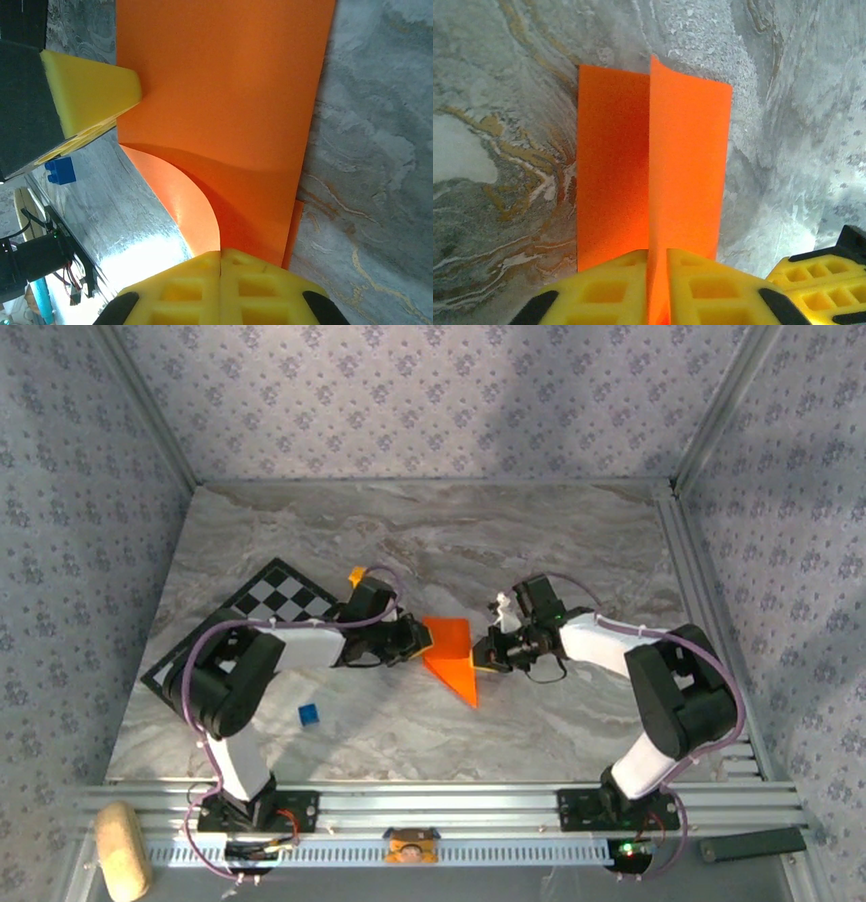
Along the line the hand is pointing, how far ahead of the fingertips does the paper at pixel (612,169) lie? 0.018 metres
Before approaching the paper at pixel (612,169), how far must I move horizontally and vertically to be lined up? left 0.016 metres and up 0.028 metres
